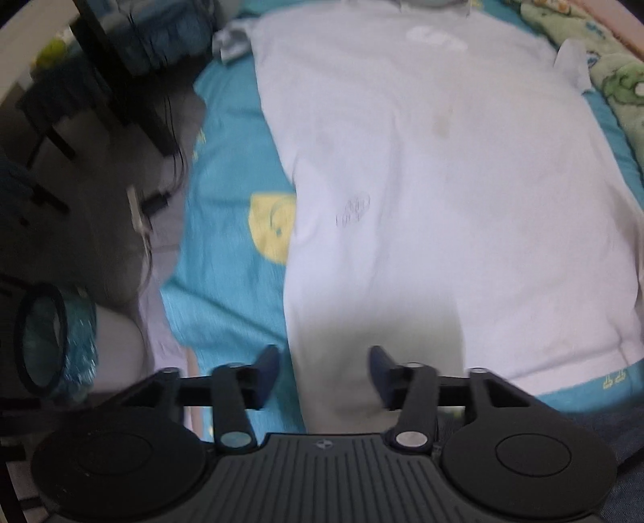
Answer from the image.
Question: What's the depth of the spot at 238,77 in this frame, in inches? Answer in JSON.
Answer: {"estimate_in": 13.9}

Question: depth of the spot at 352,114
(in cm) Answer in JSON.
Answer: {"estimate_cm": 29.1}

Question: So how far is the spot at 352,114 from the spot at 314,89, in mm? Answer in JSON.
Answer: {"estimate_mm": 66}

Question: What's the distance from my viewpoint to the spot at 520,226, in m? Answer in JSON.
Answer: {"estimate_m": 0.239}

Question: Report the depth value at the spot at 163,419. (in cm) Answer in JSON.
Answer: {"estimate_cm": 6.2}

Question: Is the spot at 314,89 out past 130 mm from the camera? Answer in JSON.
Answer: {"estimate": true}

